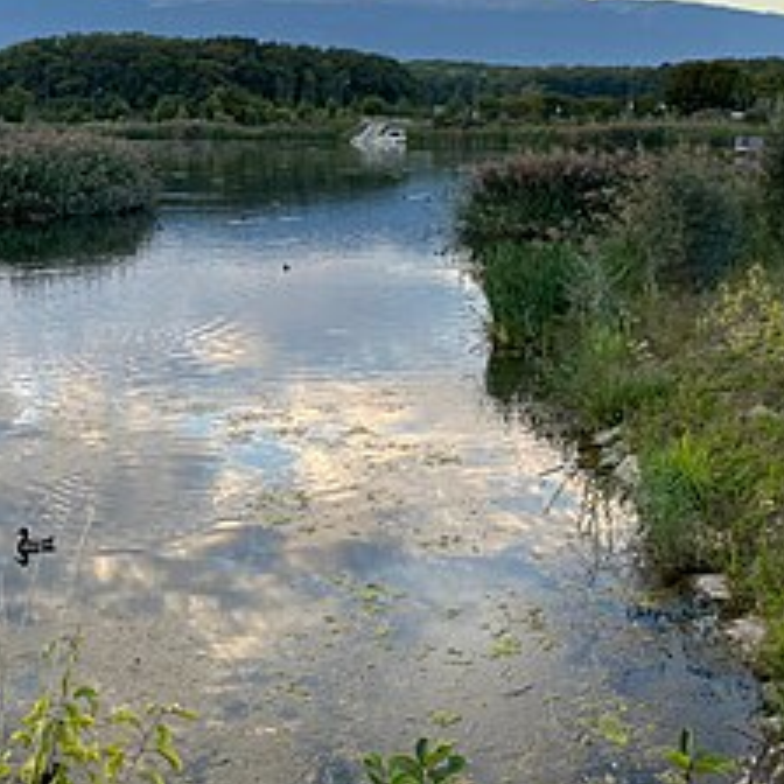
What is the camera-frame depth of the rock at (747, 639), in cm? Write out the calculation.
Edges: (748, 614), (748, 663)
Actual size across the view ~ 21.9 cm
Size in the image = 663 - 614 = 49 px
Focal length ~ 1370 px
Distance = focal length * actual size / size in the image = 1370 * 21.9 / 49 = 612.3 cm
